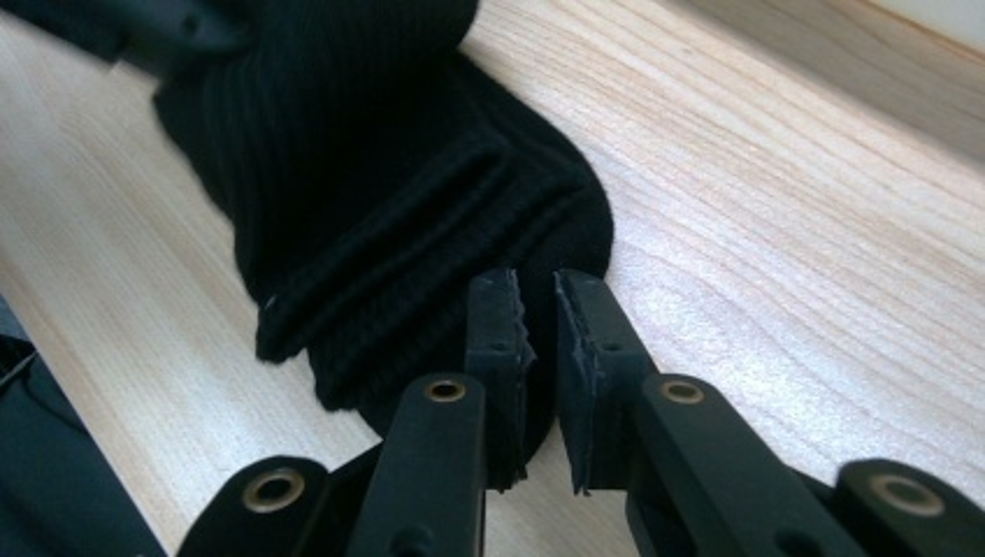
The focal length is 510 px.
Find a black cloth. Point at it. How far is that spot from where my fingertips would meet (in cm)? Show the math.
Where the fingertips would meet: pixel (531, 307), depth ~ 11.2 cm
Black cloth: pixel (391, 179), depth ~ 10.2 cm
Forward = object depth - fingertip depth = 10.2 - 11.2 = -1.0 cm
Right of the fingertips ~ -2.9 cm
Down from the fingertips ~ -2.6 cm
Total distance = sqrt(forward**2 + right**2 + down**2) = sqrt((-1.0)**2 + (-2.9)**2 + (-2.6)**2) = 4.0 cm
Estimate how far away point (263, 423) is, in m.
0.134
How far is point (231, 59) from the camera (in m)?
0.093
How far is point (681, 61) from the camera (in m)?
0.133
